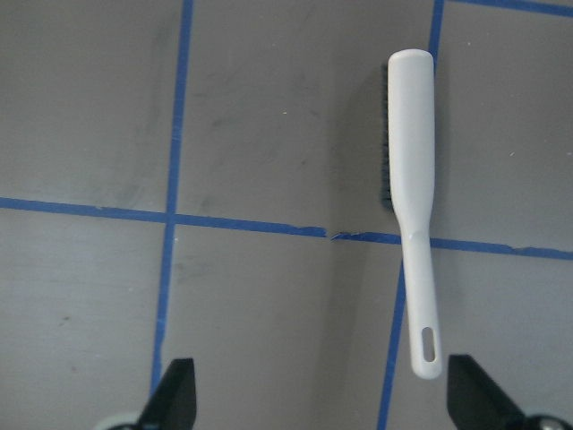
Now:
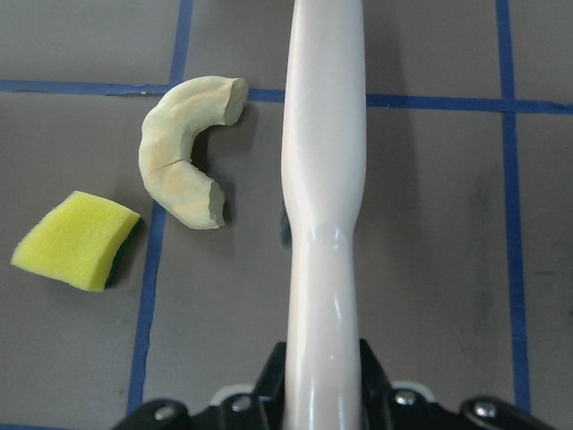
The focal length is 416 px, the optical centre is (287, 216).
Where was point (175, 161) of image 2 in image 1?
out of view
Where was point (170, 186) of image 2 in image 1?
out of view
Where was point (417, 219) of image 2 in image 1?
[111, 50]
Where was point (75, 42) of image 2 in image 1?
out of view
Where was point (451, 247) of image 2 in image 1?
[134, 72]
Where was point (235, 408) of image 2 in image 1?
on the gripper
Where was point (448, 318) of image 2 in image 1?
[128, 122]
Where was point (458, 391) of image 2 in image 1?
[132, 170]
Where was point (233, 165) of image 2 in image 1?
out of view
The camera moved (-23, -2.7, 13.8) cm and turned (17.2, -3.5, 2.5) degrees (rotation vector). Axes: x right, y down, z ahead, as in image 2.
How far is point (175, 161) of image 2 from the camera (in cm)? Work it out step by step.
Match in image 1: out of view, so can't triangulate
Depth ≈ 26.6 cm
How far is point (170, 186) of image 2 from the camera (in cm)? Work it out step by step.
Match in image 1: out of view, so can't triangulate
Depth ≈ 26.2 cm
